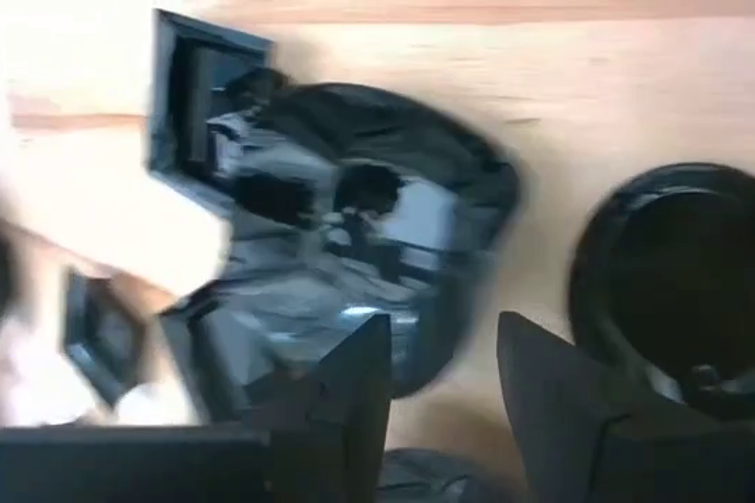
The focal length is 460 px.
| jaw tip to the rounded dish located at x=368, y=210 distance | 36mm |
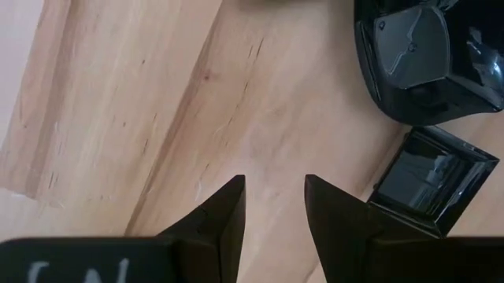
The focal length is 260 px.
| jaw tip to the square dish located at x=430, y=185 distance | 123mm |
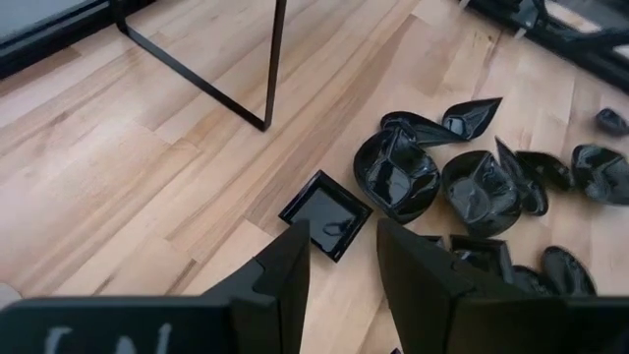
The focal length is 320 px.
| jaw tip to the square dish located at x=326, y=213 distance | 175mm |
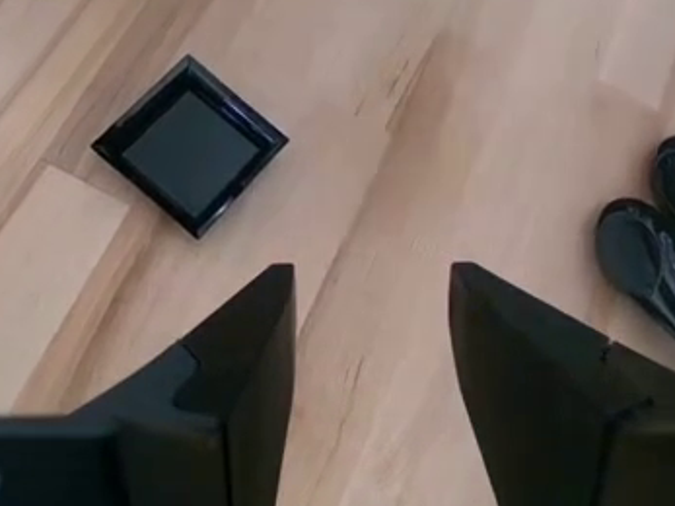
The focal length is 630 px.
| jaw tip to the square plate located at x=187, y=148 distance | 196mm |
